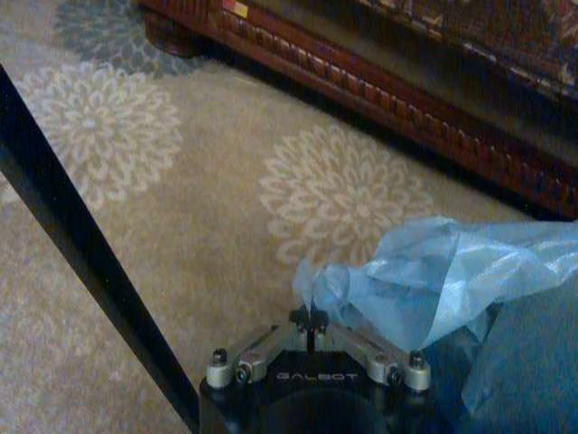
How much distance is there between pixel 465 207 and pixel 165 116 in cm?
74.2

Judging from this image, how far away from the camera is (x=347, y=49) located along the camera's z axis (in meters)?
0.640

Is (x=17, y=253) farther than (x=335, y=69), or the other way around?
(x=335, y=69)

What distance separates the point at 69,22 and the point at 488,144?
0.993 m

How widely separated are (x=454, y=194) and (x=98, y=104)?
0.844m

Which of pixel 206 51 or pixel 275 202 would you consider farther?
pixel 206 51

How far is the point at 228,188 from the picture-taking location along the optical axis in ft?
1.870

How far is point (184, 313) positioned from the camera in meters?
0.424

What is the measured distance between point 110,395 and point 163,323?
0.087 m

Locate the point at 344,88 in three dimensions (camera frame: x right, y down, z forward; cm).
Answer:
(11.7, -22.6, 66.8)

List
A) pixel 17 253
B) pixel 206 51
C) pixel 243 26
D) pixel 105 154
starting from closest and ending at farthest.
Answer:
1. pixel 17 253
2. pixel 105 154
3. pixel 243 26
4. pixel 206 51

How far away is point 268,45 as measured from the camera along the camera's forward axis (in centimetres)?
65.5

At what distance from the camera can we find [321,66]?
658 mm

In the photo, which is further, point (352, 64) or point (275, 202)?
point (352, 64)

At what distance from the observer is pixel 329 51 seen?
0.643 m

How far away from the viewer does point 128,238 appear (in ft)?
1.504

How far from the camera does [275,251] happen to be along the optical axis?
525 mm

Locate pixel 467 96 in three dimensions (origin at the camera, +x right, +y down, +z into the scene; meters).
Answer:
(0.376, -0.201, 0.630)

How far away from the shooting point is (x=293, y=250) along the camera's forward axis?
1.769 feet

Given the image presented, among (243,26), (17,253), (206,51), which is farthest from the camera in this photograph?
(206,51)

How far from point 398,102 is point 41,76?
740 mm

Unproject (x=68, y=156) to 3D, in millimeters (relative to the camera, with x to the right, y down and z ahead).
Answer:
(-386, -82, 501)

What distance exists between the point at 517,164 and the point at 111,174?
0.843 m
